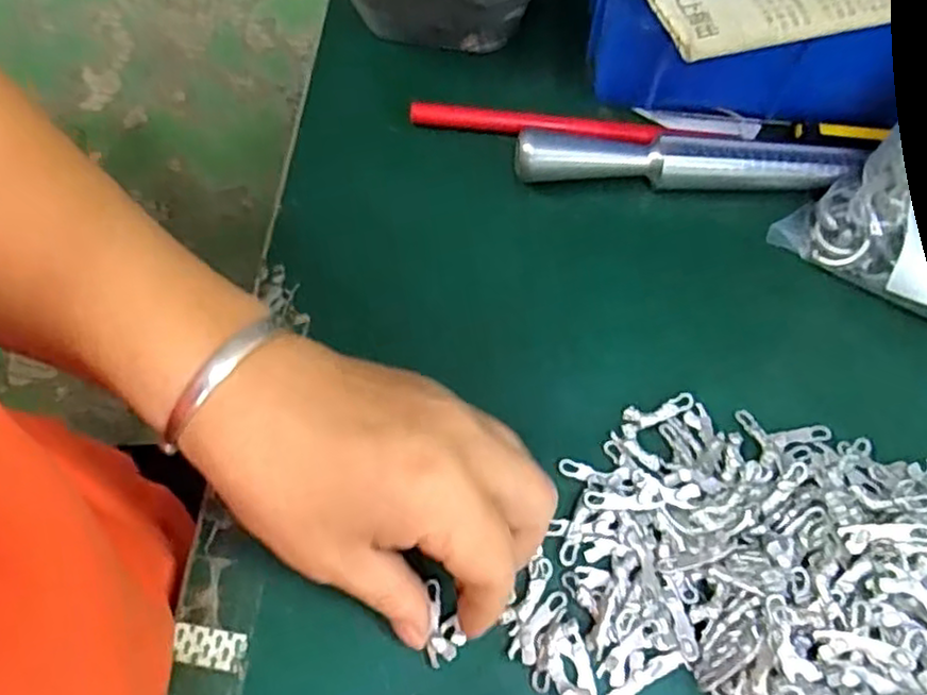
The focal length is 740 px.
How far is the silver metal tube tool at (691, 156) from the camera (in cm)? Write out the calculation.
Edges: (514, 156), (858, 167)
Real size across the line of sight ≈ 15.1 cm
Apparent size = √((858 − 514)² + (167 − 156)²) = 344 px
Depth = focal length × real size ÷ apparent size = 740 × 15.1 ÷ 344 = 32.5 cm
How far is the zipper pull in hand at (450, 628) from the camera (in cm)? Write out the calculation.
Edges: (437, 579), (436, 668)
Real size across the line of sight ≈ 3.2 cm
Apparent size = √((437 − 436)² + (668 − 579)²) = 89 px
Depth = focal length × real size ÷ apparent size = 740 × 3.2 ÷ 89 = 26.6 cm
